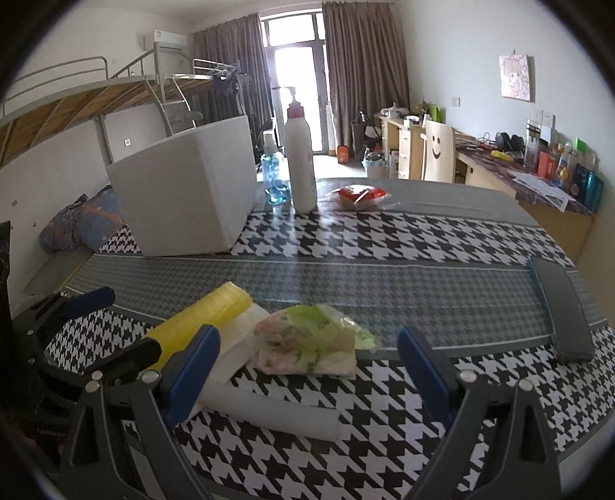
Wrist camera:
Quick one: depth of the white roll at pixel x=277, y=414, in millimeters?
127mm.
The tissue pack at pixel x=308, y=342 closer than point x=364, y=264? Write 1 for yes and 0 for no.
1
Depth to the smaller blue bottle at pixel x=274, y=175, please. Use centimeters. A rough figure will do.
37cm.
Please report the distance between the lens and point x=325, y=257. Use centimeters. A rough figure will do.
27cm.
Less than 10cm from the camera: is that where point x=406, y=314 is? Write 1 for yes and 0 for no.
0
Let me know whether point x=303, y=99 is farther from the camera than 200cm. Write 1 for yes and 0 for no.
1
